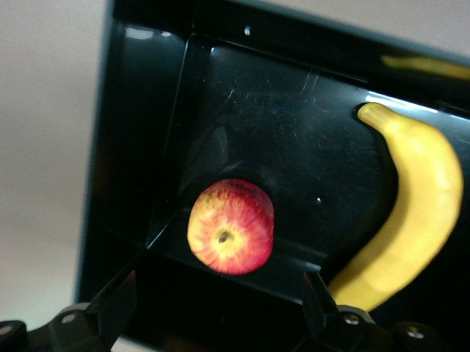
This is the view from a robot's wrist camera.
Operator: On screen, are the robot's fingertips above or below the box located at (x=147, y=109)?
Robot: below
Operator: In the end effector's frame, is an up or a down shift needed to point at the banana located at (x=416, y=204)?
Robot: up
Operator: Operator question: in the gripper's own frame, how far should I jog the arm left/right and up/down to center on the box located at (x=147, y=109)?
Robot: 5.8 centimeters left, then 11.0 centimeters up
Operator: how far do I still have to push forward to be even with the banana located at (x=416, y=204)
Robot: roughly 5.2 centimeters
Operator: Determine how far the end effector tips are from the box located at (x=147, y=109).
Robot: roughly 13.9 centimeters
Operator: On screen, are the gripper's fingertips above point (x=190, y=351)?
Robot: yes
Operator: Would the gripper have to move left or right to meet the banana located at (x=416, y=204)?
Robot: right
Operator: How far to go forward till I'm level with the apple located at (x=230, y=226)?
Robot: roughly 4.3 centimeters
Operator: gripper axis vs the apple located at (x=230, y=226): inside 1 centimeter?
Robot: no
